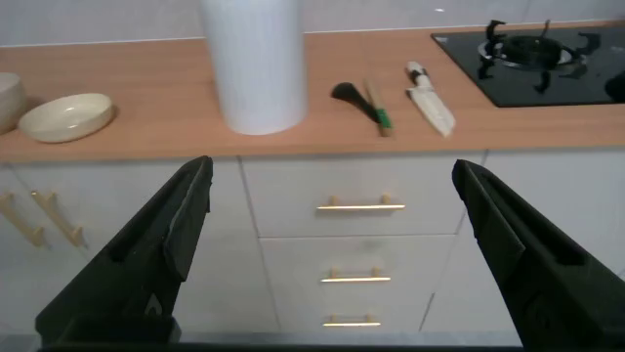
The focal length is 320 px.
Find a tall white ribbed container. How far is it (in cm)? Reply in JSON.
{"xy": [252, 27], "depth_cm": 38.2}
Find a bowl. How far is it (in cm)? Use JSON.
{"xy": [46, 126], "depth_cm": 51.2}
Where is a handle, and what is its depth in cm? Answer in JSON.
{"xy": [33, 235], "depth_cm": 60.6}
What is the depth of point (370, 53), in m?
0.73
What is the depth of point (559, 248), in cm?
7.9
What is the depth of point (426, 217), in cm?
57.8
